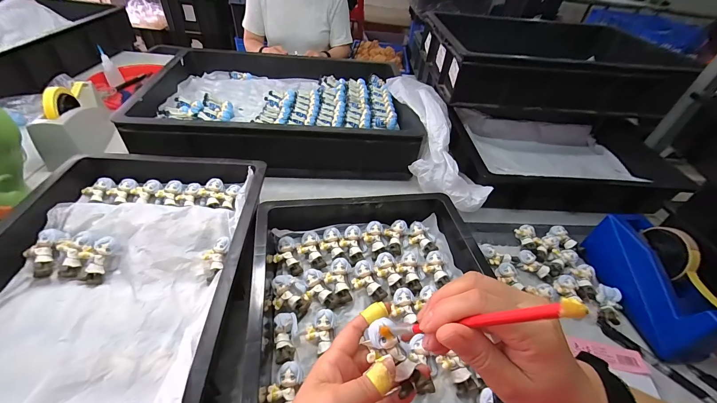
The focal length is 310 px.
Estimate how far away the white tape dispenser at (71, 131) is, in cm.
64.8
